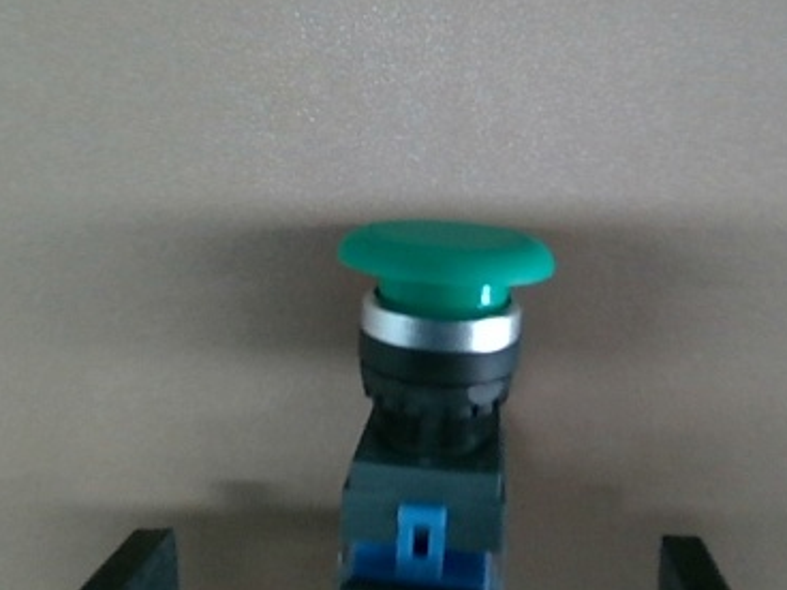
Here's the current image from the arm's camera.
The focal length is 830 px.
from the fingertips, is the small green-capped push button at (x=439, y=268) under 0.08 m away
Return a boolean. True
